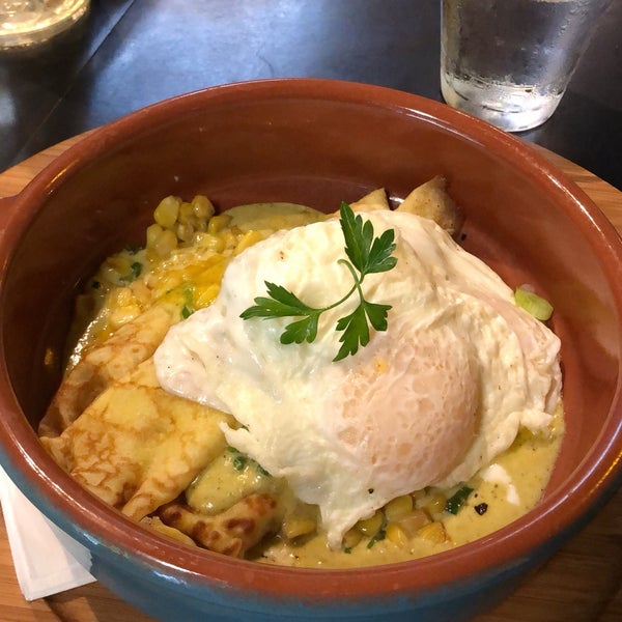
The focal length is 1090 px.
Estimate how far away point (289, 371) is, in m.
0.29
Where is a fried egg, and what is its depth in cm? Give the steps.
Pixel: (378, 388)
Edges: (154, 360), (559, 375)
Size in the image = √((559 - 154)² + (375 - 360)²) = 405 px
True size ≈ 10.7 cm
Depth = focal length · true size / size in the image = 1090 · 10.7 / 405 = 28.8 cm
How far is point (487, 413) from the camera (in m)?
0.30
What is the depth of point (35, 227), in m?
0.31
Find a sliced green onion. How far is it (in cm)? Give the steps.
Pixel: (533, 304)
Edges: (515, 290), (550, 315)
Size in the image = √((550 - 515)² + (315 - 290)²) = 43 px
True size ≈ 1.3 cm
Depth = focal length · true size / size in the image = 1090 · 1.3 / 43 = 33.0 cm
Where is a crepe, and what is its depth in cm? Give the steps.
Pixel: (139, 444)
Edges: (54, 458), (232, 423)
Size in the image = √((232 - 54)² + (458 - 423)²) = 181 px
True size ≈ 4.9 cm
Depth = focal length · true size / size in the image = 1090 · 4.9 / 181 = 29.5 cm
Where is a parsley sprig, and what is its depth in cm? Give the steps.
Pixel: (359, 270)
Edges: (282, 342), (394, 234)
Size in the image = √((394 - 282)² + (342 - 234)²) = 156 px
True size ≈ 3.9 cm
Depth = focal length · true size / size in the image = 1090 · 3.9 / 156 = 27.2 cm
